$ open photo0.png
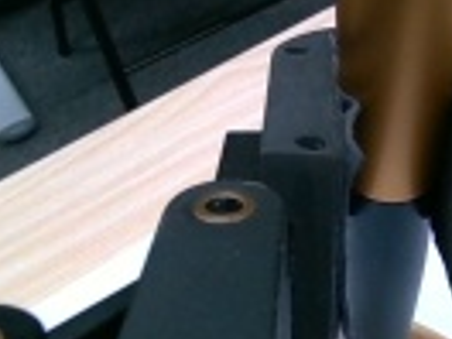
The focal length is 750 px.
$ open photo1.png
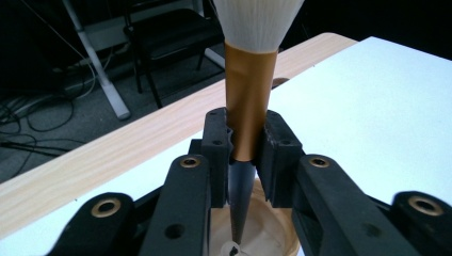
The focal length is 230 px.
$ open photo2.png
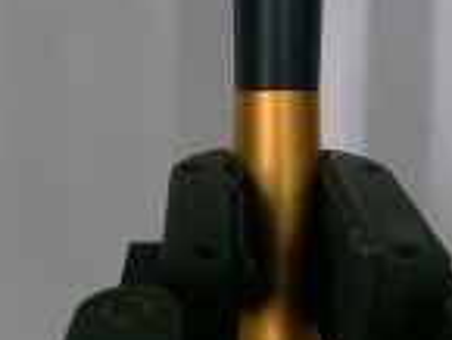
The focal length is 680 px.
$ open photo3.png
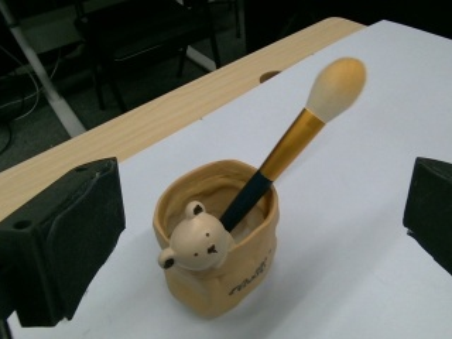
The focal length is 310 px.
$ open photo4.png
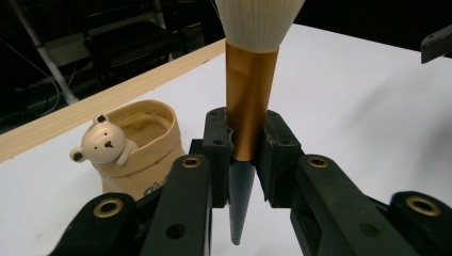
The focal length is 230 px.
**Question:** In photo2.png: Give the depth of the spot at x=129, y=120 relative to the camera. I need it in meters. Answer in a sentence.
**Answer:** The camera is 0.16 metres from the spot at x=129, y=120.

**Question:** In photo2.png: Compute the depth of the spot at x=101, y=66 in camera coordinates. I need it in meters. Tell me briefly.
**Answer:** 0.16 metres from the camera.

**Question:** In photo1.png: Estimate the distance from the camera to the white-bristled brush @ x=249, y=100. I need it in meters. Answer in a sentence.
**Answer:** I'd say 0.09 metres.

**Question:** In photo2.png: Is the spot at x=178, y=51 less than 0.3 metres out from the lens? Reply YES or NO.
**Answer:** YES

